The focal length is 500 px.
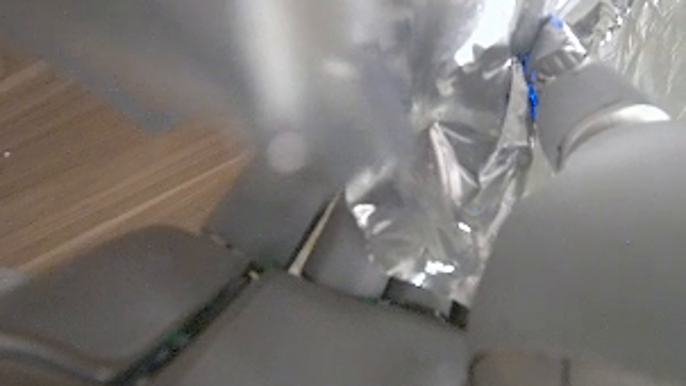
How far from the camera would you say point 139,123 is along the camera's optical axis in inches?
17.52

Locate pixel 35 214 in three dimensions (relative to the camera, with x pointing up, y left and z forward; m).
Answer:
(-0.018, 0.259, 0.505)

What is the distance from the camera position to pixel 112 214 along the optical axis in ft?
1.755

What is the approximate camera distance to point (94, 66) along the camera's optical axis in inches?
15.42

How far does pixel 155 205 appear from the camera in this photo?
1.775ft

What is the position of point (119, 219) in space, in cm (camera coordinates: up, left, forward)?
(-2.4, 20.7, 54.4)

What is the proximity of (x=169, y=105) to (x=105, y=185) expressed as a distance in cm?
10.7

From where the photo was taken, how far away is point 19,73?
382 millimetres

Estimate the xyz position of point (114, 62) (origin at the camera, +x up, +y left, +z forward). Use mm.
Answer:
(84, 153, 392)

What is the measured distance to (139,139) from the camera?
0.460 meters

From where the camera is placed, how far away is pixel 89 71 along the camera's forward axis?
0.394 meters

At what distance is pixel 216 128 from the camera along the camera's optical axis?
47.2cm

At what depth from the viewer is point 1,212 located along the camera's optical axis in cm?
49.1
